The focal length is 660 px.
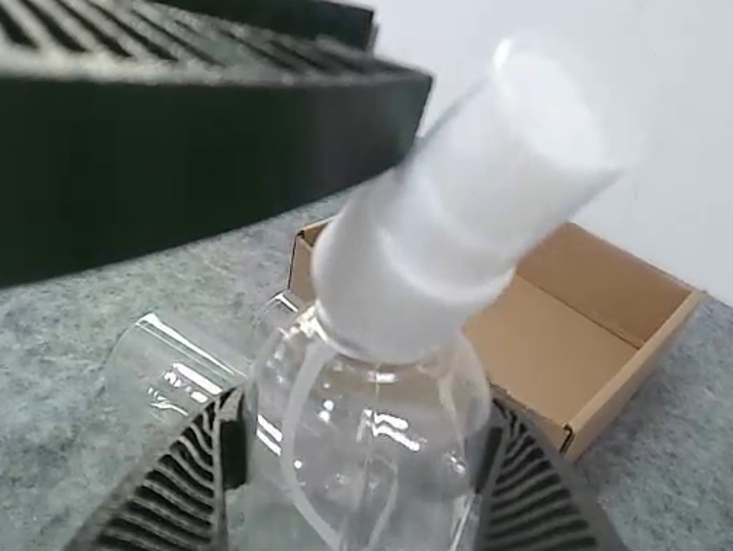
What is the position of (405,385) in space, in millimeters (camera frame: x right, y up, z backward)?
(6, -18, -108)

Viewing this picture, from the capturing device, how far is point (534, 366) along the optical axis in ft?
1.138

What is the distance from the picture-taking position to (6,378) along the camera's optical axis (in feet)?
0.903

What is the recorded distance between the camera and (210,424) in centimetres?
11.6

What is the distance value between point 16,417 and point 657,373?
31.7 cm

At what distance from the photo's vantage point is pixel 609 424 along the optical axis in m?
0.325

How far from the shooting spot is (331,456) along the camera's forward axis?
0.369ft

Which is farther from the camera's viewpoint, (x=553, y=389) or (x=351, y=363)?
(x=553, y=389)

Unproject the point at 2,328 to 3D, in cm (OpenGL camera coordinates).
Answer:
(-16.0, -2.3, -29.7)

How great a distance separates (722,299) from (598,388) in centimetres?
16.2

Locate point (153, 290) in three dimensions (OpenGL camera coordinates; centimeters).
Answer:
(-10.8, -0.8, -33.8)

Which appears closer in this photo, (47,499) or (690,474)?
(47,499)

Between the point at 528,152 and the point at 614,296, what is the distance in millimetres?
320

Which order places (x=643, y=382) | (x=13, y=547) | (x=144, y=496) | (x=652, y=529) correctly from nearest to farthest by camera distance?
(x=144, y=496) → (x=13, y=547) → (x=652, y=529) → (x=643, y=382)

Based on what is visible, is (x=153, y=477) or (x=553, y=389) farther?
(x=553, y=389)

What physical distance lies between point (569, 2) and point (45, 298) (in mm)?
371

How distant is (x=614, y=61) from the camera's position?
0.437m

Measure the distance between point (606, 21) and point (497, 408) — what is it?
390mm

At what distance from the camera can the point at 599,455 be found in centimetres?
30.6

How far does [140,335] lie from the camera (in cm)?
30.9

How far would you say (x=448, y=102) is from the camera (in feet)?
1.747

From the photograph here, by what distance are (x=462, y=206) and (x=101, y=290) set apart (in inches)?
11.15

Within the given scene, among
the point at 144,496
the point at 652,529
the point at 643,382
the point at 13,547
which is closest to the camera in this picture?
the point at 144,496
